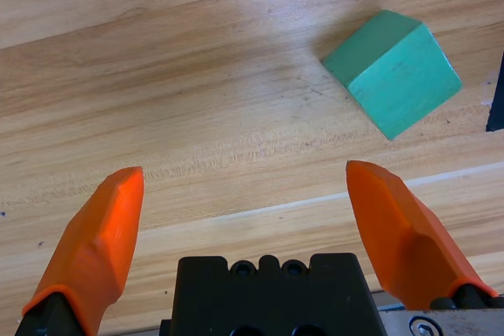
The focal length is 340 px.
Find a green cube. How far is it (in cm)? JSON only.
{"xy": [393, 65], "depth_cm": 15.0}
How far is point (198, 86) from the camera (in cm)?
19.4
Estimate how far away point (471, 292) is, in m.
0.08
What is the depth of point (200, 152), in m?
0.22
